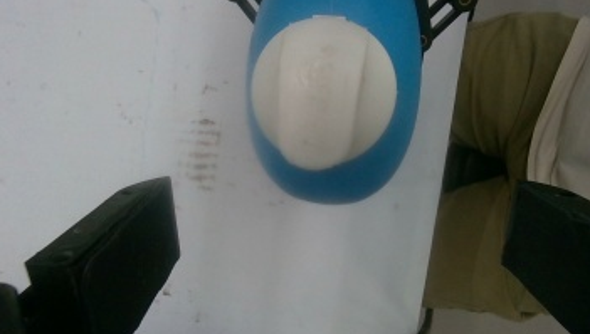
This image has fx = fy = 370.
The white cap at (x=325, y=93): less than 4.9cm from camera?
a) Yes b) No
b)
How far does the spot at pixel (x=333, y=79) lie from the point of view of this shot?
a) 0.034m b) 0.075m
b)
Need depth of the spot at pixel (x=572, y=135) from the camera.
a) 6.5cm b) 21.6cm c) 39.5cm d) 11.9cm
c)
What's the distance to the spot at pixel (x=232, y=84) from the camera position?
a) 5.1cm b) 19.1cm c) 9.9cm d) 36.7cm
d)
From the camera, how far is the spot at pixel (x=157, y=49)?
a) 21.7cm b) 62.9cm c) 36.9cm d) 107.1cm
c)
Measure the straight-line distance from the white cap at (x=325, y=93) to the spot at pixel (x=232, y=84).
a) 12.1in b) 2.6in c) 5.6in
a)
